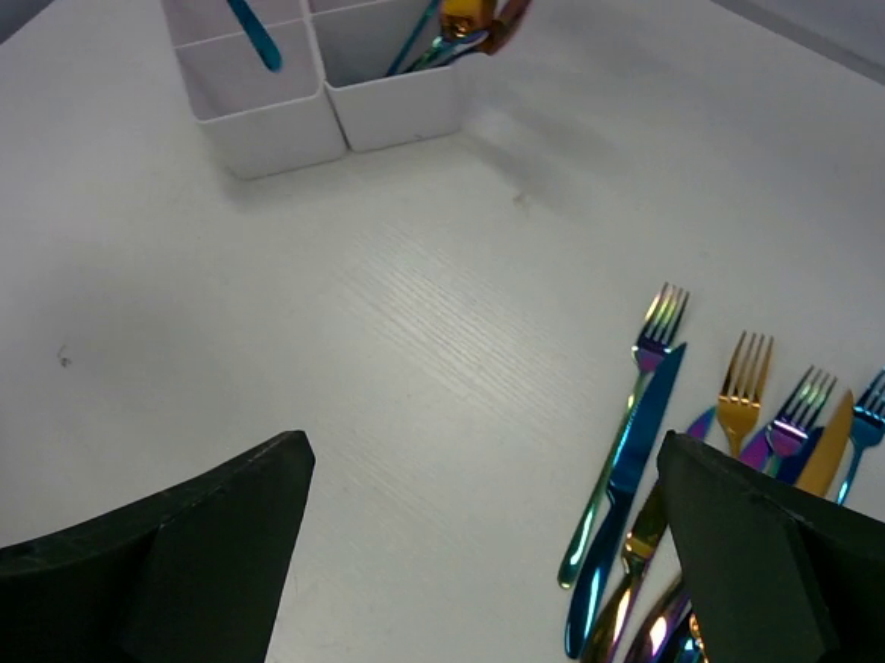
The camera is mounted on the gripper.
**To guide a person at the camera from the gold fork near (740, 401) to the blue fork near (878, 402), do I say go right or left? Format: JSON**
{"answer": "right"}

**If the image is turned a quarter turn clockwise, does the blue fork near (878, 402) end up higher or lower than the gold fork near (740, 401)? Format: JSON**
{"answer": "lower"}

